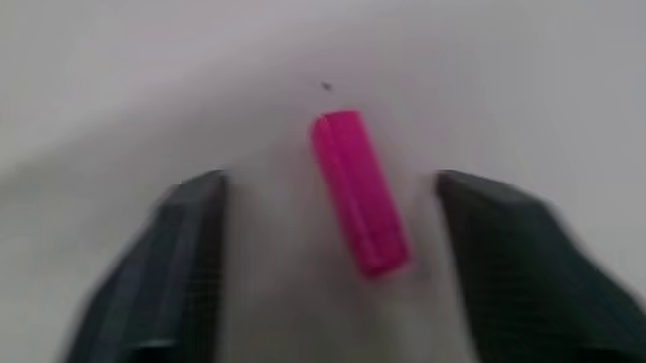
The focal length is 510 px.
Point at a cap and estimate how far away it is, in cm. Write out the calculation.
Location: (359, 193)
Opposite edges: (329, 112), (388, 272)
Size in the image = √((388 - 329)² + (272 - 112)²) = 171 px
Physical size ≈ 3.3 cm
Distance from the camera = focal length × physical size / size in the image = 510 × 3.3 / 171 = 9.8 cm
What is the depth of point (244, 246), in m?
0.10
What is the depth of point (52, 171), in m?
0.11
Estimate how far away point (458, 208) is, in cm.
8.9
